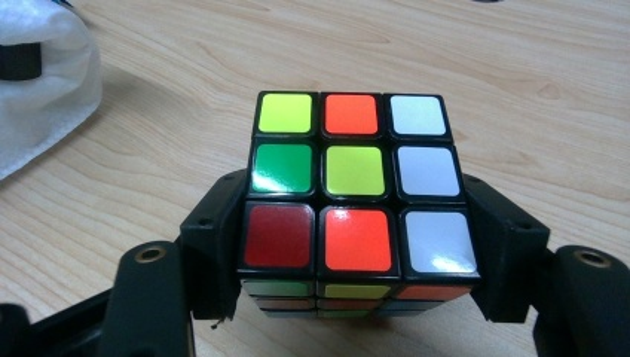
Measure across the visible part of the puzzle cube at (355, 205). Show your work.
Real size ≈ 4.9 cm
Endpoints: (244, 205), (465, 205)
Apparent size = 465 - 244 = 221 px
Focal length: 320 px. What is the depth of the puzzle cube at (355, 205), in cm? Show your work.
Depth = focal length × real size / apparent size = 320 × 4.9 / 221 = 7.1 cm
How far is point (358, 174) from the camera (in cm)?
7.3
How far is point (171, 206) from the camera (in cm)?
15.9
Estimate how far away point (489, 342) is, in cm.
12.4
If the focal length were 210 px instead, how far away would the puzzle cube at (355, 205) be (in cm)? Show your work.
Depth = focal length × real size / apparent size = 210 × 4.9 / 221 = 4.7 cm
